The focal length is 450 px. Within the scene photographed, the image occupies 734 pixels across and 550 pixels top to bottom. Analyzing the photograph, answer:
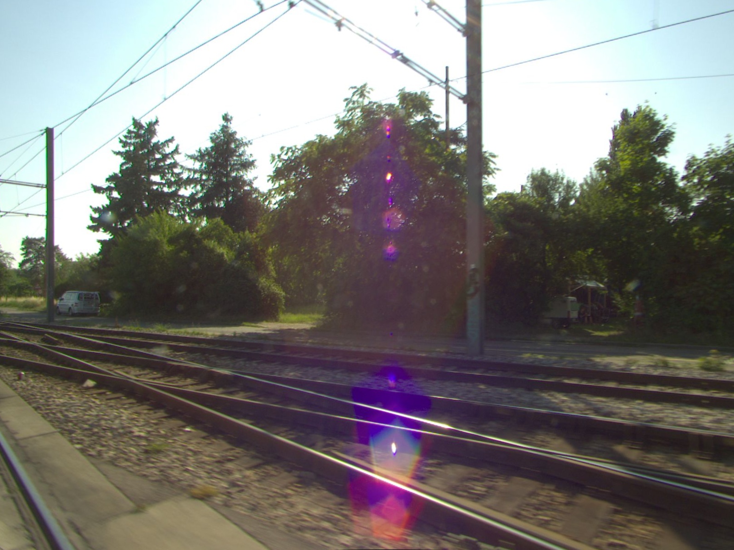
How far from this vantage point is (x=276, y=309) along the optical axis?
28.5m

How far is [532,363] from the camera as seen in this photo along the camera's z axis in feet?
31.4

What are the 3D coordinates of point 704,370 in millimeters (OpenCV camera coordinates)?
(6606, 1790, 8505)

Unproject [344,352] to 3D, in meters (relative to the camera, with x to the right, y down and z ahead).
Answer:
(-0.58, 1.91, 11.59)

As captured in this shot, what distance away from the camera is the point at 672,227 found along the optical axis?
15481 millimetres

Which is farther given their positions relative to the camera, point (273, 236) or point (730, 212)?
point (273, 236)

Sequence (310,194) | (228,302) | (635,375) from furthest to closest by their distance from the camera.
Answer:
(228,302) > (310,194) > (635,375)

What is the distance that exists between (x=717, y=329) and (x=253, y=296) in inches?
894

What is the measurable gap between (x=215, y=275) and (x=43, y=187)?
1052cm

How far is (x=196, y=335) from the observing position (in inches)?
689

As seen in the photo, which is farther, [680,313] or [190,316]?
[190,316]

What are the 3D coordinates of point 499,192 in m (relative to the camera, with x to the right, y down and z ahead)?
(6.71, -4.00, 22.54)

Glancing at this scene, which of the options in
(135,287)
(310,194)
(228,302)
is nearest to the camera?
(310,194)

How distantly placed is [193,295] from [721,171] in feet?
90.9

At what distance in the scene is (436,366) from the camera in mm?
9996

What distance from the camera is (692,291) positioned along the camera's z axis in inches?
554

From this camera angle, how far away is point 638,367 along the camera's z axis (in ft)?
29.2

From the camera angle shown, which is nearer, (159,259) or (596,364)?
(596,364)

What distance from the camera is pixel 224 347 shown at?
45.4ft

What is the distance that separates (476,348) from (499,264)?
423 inches

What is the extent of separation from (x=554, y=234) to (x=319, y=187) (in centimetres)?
1028

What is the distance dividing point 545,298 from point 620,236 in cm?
553

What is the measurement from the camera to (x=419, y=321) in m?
19.5
